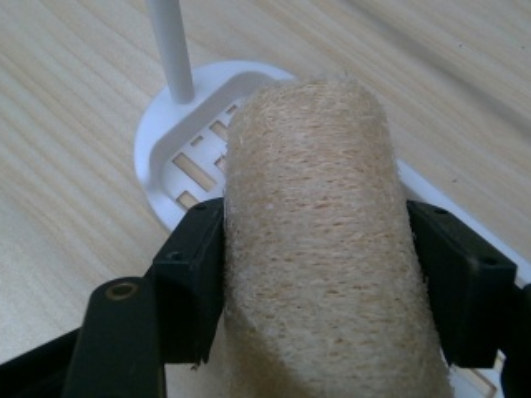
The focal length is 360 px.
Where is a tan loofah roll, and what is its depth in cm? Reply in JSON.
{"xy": [332, 335], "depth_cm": 5.8}
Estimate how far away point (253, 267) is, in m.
0.066
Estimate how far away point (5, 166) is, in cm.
12.0
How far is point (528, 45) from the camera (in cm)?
16.8
